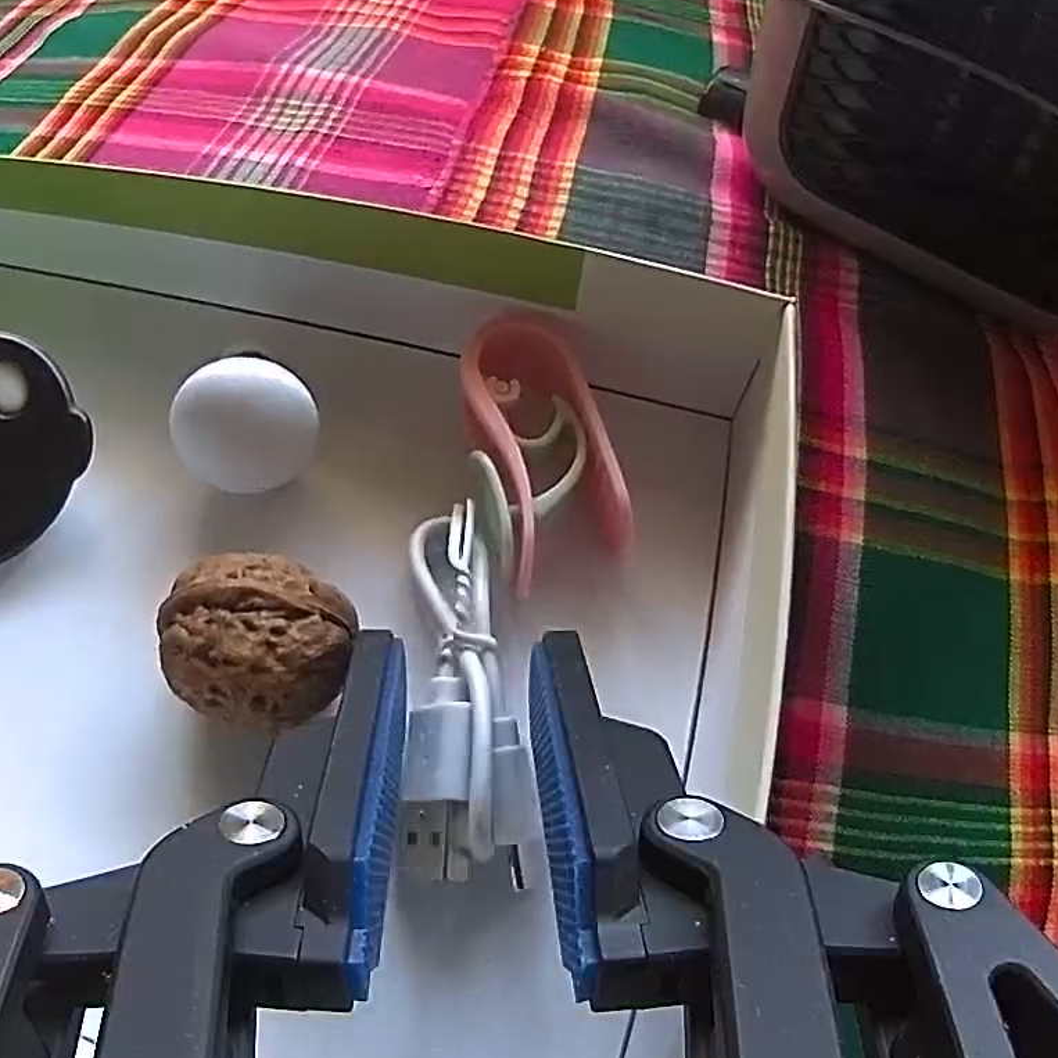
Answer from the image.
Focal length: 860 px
Input: Which is at less depth: the walnut or the white ball at (x=244, y=418)?
Output: the walnut
Input: width check, the white ball at (x=244, y=418) vs 50mm: is it wider
Output: no
Input: How far apart are the walnut at (x=253, y=637) and the white ball at (x=244, y=418) in real space, point to point?
Output: 39mm
